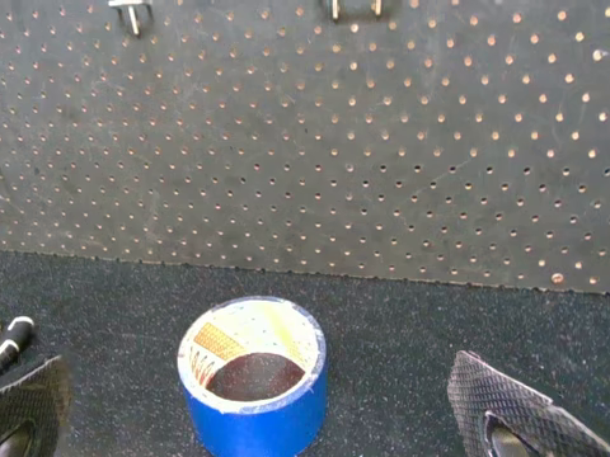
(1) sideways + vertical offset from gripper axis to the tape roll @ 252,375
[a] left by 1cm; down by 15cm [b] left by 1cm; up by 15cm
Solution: [a] left by 1cm; down by 15cm
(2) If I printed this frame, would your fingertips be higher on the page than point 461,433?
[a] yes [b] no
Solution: [a] yes
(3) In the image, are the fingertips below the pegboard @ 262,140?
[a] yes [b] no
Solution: [a] yes
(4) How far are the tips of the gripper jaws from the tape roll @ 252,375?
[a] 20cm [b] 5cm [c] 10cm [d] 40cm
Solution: [a] 20cm
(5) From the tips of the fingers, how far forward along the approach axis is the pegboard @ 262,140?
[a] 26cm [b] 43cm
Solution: [a] 26cm
